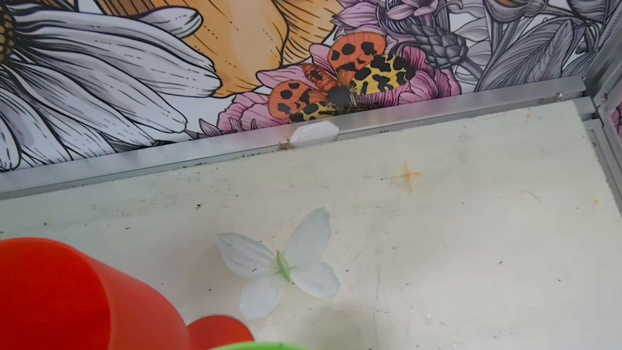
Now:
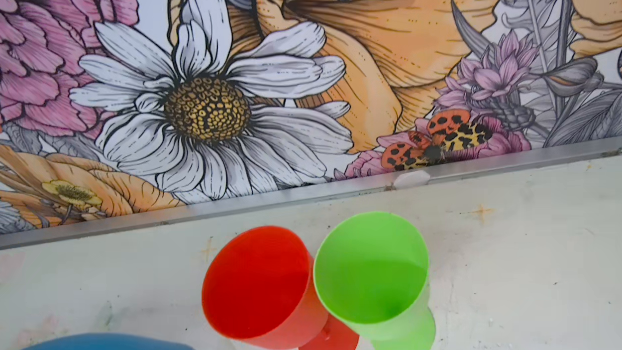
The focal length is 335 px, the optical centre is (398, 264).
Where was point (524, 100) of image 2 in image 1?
[455, 24]
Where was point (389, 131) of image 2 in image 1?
[274, 63]
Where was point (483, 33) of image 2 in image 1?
out of view
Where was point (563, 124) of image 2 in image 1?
[498, 61]
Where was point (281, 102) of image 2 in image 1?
[70, 1]
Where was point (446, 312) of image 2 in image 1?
[373, 313]
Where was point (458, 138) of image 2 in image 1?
[371, 76]
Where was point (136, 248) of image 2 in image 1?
out of view
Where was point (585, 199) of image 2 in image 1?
[526, 156]
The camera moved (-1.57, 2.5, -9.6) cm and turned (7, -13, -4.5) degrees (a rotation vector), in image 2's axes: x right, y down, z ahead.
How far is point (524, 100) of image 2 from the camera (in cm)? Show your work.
In image 1: (455, 24)
Lens distortion: small, but non-square pixels can throw off triangulation
Estimated depth ≈ 40.5 cm
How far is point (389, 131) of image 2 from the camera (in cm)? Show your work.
In image 1: (274, 63)
Lens distortion: small, but non-square pixels can throw off triangulation
Estimated depth ≈ 43.2 cm
